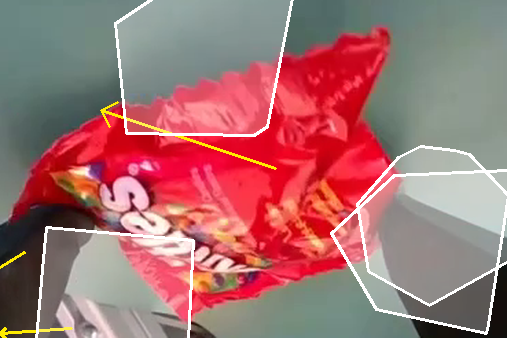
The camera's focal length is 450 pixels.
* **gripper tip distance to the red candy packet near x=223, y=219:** 2.2 cm
